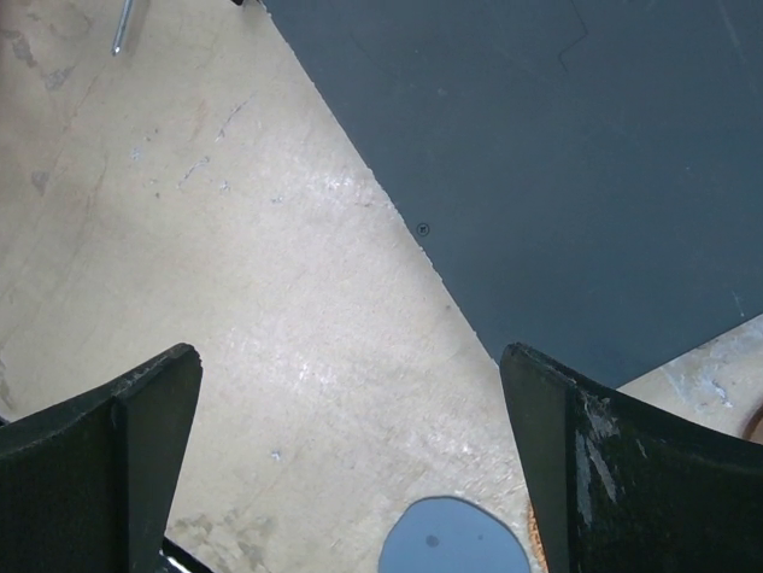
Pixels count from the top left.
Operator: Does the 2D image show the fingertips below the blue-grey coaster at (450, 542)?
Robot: no
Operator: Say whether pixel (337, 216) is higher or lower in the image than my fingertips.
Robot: higher
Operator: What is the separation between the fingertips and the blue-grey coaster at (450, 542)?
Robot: 0.187 m
